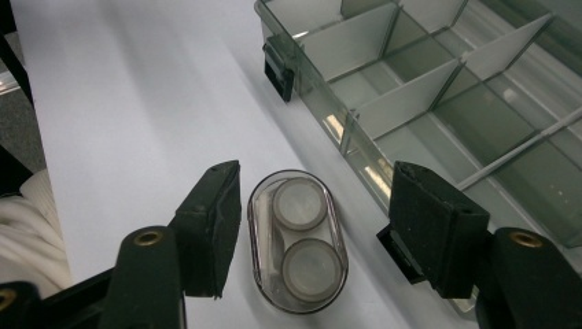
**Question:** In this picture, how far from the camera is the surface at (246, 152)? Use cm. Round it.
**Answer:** 17

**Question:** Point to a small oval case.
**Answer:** (297, 240)

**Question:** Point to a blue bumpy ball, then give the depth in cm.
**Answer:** not found

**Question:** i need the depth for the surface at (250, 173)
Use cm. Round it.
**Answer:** 16

